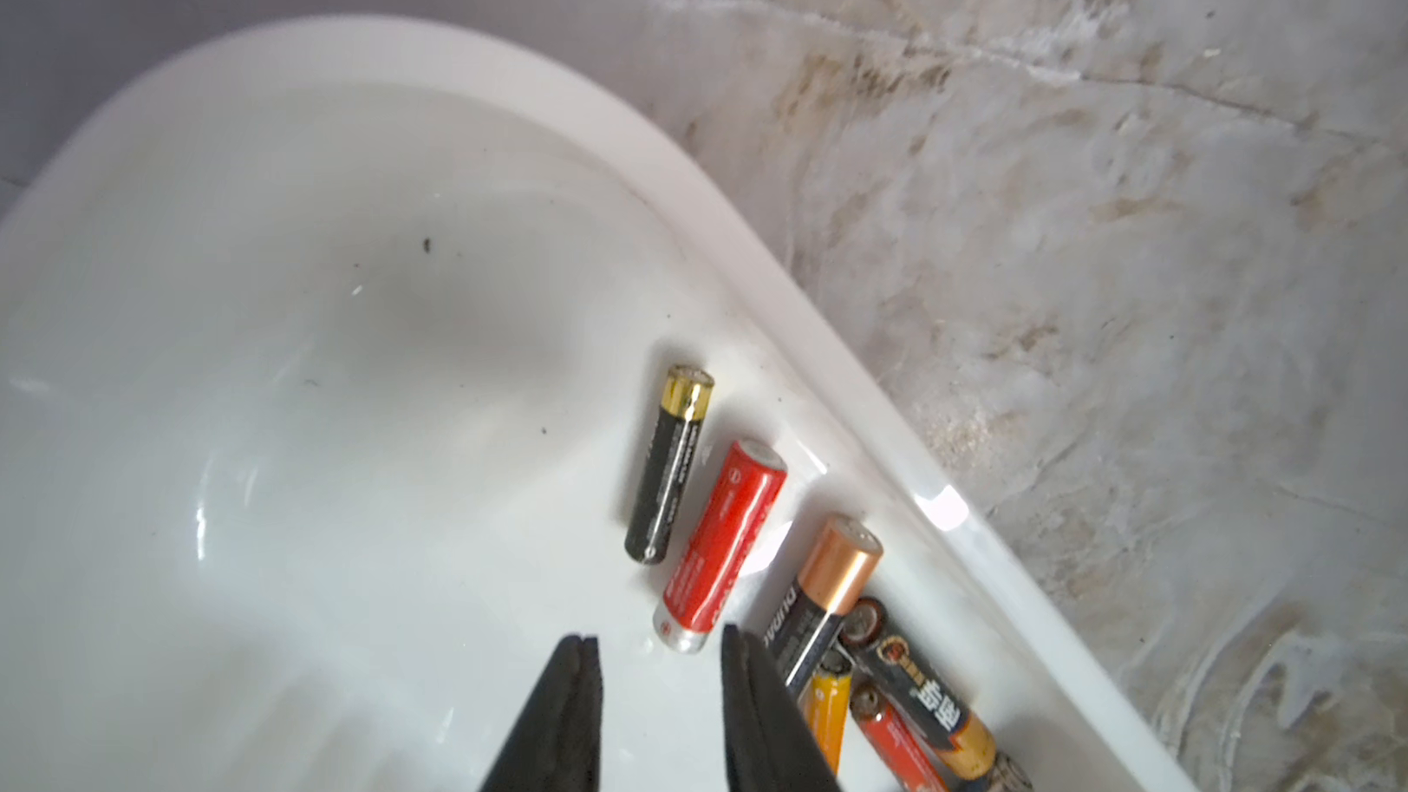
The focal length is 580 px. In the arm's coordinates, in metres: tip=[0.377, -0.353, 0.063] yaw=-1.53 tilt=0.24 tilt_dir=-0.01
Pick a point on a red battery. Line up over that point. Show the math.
Red battery: pixel (720, 542)
Where the gripper would land: (663, 519)
Offset right in the picture: about 0.013 m
Offset up in the picture: about -0.005 m
Picture right, in the arm's axes = (cos(yaw), sin(yaw)) = (cos(-1.53), sin(-1.53)) = (0.041, -0.999)
Picture up, in the arm's axes = (-sin(yaw), cos(yaw)) = (0.999, 0.041)
Move = offset right * picture right + offset up * picture up = 0.013 * (0.041, -0.999) + (-0.005) * (0.999, 0.041) = (-0.004, -0.013) m
Target = tip + move = (0.377, -0.353) + (-0.004, -0.013) = (0.373, -0.366) m
Distance to move = sqrt((-0.004)^2 + (-0.013)^2) = 0.014 m
Already lined up (within 0.02 m)? 0.014 < 0.02, so yes
